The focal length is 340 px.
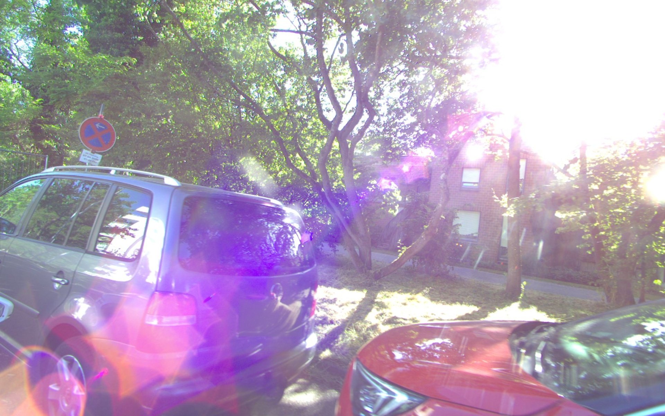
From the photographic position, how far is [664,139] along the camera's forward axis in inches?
129

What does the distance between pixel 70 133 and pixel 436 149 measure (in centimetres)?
1039

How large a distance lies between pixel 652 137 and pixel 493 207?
15.5 metres

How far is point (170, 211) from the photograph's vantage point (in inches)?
75.2

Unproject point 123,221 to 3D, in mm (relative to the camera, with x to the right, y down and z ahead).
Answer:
(-1312, 23, 2132)

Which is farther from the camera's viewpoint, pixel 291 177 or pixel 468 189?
pixel 468 189

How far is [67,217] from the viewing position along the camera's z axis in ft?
7.58

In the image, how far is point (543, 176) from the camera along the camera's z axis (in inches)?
662

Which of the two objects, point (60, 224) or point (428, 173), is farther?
point (428, 173)

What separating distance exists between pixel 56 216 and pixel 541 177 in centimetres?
1903

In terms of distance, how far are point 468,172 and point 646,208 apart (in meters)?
11.6

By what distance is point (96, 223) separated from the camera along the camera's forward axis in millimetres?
2177

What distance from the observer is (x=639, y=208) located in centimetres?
777

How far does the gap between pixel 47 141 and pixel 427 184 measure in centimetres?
1788

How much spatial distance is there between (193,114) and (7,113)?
22.0ft

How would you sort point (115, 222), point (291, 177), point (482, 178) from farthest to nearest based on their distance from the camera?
point (482, 178) > point (291, 177) > point (115, 222)

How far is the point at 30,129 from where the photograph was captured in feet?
38.9

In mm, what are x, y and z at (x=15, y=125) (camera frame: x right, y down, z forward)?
(-10376, -2872, 11112)

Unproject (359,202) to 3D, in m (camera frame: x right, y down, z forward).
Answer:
(0.60, -0.33, 7.97)

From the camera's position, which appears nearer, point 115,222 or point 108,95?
point 115,222

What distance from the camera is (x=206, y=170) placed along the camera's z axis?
754 cm

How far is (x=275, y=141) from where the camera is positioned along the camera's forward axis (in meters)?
7.61

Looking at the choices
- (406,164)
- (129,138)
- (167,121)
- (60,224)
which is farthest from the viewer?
(406,164)
